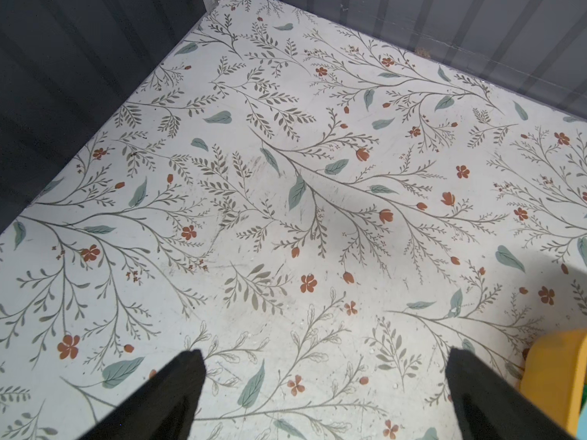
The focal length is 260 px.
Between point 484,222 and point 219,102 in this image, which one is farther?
point 219,102

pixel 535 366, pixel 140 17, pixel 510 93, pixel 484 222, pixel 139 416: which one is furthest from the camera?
pixel 140 17

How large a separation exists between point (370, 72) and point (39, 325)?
1.395 ft

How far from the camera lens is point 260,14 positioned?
376 mm

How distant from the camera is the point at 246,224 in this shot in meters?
0.271

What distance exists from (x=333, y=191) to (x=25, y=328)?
29.6 centimetres

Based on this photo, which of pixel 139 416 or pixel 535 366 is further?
pixel 535 366

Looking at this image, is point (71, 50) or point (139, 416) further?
point (71, 50)

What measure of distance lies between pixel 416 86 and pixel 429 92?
1.8cm

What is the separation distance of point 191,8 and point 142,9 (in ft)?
0.303

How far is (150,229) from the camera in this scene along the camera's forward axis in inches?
10.83

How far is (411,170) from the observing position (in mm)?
282

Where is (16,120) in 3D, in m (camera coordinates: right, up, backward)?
(-0.286, 0.098, -0.304)

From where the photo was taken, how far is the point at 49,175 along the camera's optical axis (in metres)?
0.352

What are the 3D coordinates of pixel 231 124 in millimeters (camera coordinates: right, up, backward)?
(-70, 106, -314)

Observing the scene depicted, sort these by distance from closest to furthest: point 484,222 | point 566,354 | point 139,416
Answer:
point 139,416, point 566,354, point 484,222

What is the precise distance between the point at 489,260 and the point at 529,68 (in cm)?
26.5

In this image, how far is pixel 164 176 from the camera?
29.4 centimetres

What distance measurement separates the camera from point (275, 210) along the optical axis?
0.901 ft

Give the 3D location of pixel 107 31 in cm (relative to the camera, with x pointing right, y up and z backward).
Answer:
(-22.5, 21.7, -34.2)

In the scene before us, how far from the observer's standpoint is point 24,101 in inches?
11.92

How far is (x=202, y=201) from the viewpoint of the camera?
11.11 inches

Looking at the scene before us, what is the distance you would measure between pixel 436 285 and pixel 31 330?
362 millimetres
